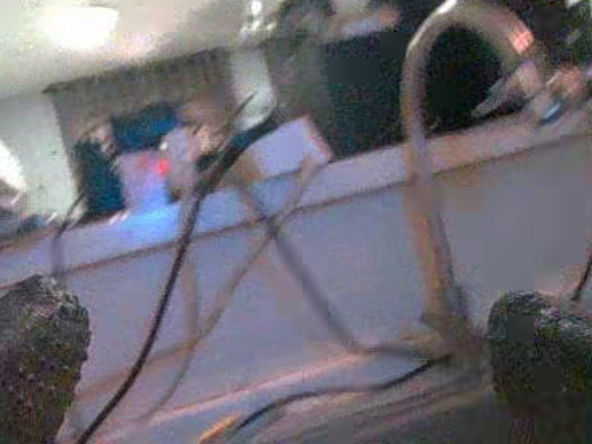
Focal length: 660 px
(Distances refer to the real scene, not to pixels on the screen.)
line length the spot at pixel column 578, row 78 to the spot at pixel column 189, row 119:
358 millimetres
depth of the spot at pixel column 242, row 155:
618 millimetres
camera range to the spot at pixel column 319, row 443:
556 millimetres
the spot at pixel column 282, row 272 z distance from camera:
627 millimetres
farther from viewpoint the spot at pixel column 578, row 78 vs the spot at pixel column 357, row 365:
the spot at pixel column 357, row 365
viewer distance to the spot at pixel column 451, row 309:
639 millimetres
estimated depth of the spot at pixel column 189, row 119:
663 millimetres
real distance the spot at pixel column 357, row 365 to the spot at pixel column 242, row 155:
234 millimetres
